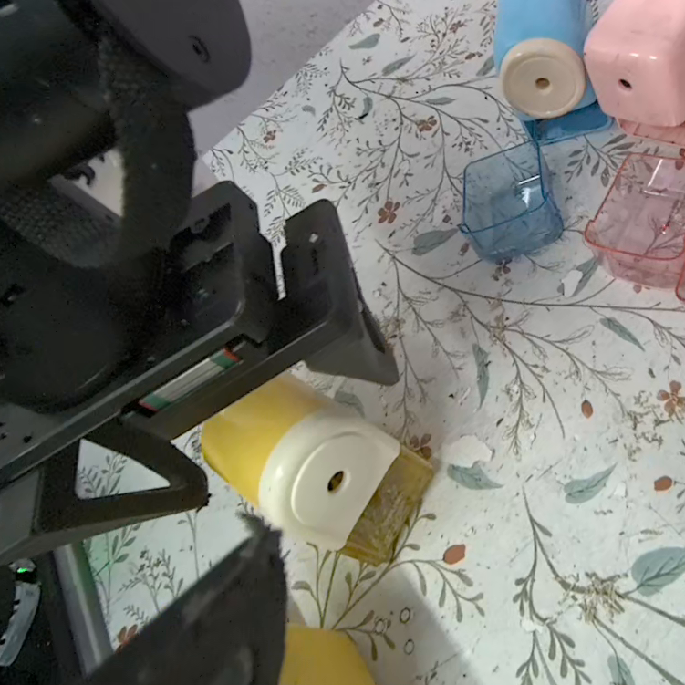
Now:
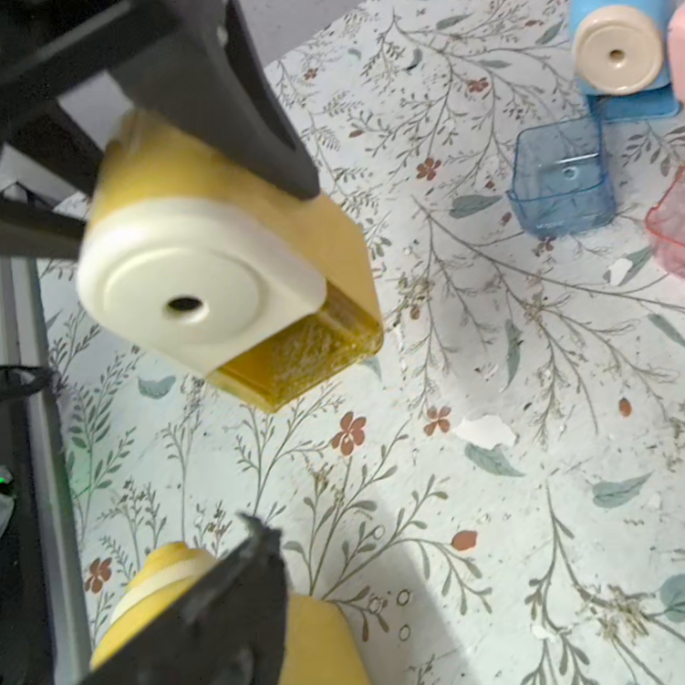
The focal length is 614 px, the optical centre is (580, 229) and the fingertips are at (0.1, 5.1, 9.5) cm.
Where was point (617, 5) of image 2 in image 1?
[533, 38]
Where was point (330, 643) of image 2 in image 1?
[341, 663]
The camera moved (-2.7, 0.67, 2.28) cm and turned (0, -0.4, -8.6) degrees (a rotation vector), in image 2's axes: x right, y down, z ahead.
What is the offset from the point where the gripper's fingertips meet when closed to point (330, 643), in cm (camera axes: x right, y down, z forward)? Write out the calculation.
In image 1: (341, 663)
Lens distortion: small
Without the rotation = (341, 663) rotated by (0, 0.4, 8.6) degrees = (284, 622)
Disparity in x = 284 - 330 = -46 px
Pixels from centre = 284 - 580 = -296 px
Depth = (focal length · move right - pixels from centre · move ahead) / disparity = (614 · (-2.7) - (-296) · 2.28) / (-46) = (-1657.8 - (-674.88)) / (-46) = -982.92 / (-46) = 21.4 cm
Right of the camera ≈ -8.8 cm
Down from the camera ≈ 13.5 cm
From the fingertips = (right, down, depth) - fingertips = (-8.8, 13.5, 21.4) - (0.1, 5.1, 9.5) = (-8.9, 8.4, 11.9) cm
Is that point where the fingertips would close? no
